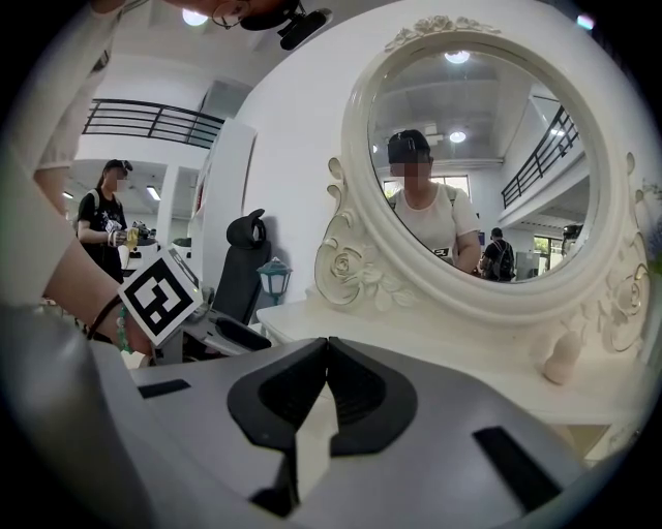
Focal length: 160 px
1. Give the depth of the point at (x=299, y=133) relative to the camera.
0.57 m
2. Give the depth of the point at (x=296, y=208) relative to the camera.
0.56 m
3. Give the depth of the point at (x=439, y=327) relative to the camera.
0.20 m
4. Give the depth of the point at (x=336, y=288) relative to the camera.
0.31 m
